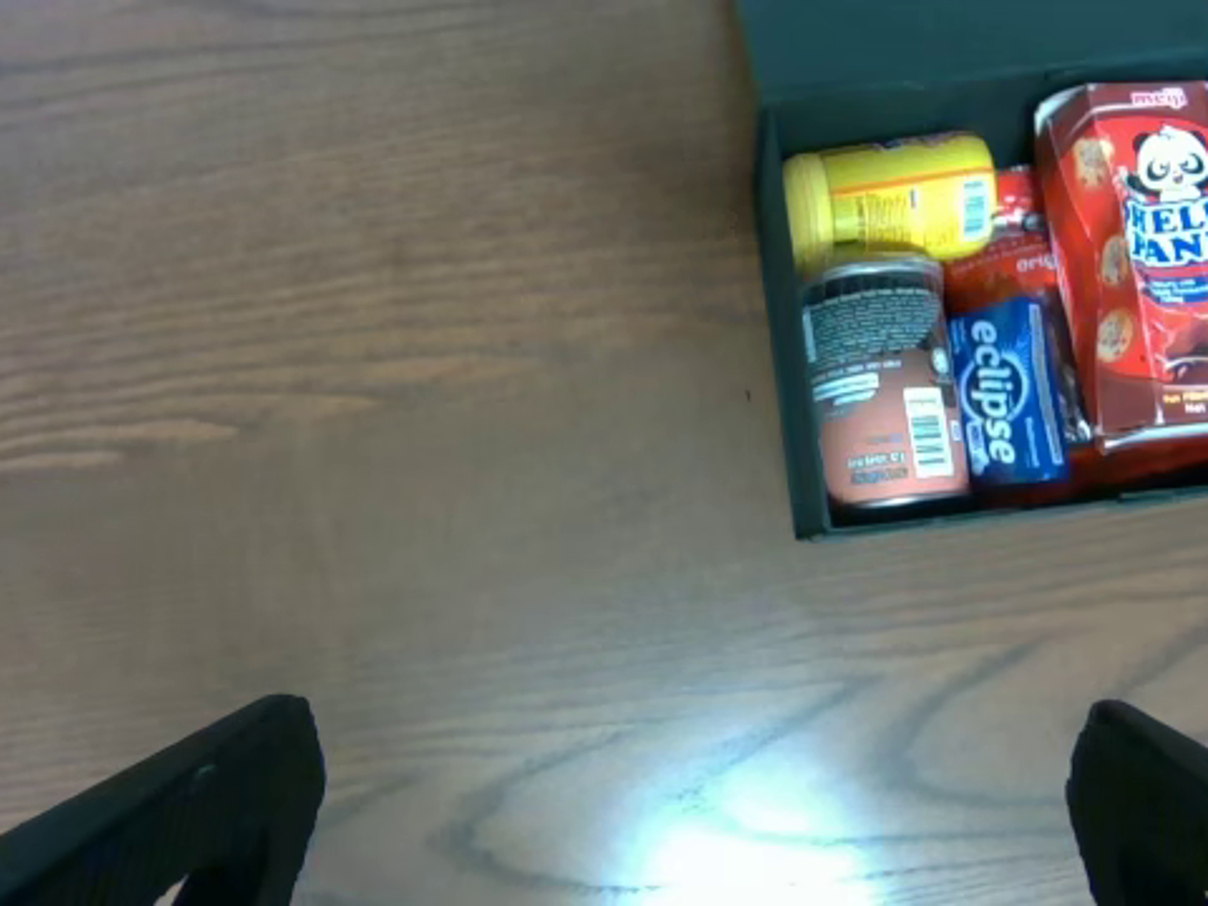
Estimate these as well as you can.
- the can at pixel [874, 300] depth: 0.34m
- the can at pixel [874, 300] estimated length: 0.10m
- the can at pixel [874, 300] grip opening: 0.06m
